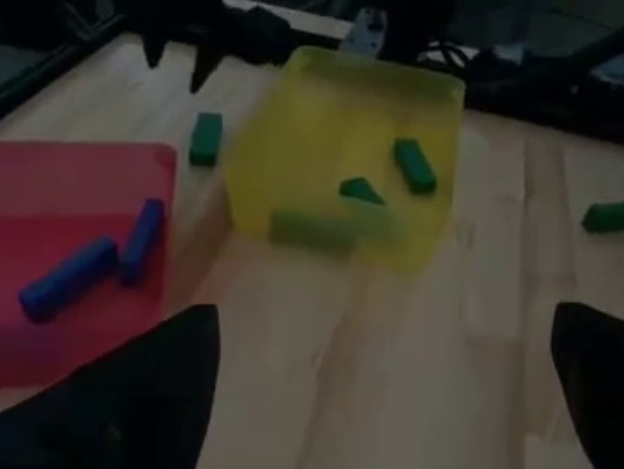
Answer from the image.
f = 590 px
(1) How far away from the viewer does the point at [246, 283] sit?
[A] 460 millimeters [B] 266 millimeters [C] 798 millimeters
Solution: A
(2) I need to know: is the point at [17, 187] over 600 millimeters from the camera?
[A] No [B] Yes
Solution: A
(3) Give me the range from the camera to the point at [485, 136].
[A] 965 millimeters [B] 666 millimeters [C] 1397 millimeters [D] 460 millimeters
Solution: B
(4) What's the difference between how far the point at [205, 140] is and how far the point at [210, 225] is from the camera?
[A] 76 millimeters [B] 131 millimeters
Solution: A
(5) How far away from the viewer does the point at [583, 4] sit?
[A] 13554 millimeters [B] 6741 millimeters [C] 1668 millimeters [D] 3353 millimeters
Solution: D
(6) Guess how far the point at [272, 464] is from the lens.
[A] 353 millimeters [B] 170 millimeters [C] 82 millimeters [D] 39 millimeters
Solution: A
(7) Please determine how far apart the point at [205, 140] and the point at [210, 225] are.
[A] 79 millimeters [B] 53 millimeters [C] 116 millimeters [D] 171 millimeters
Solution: C
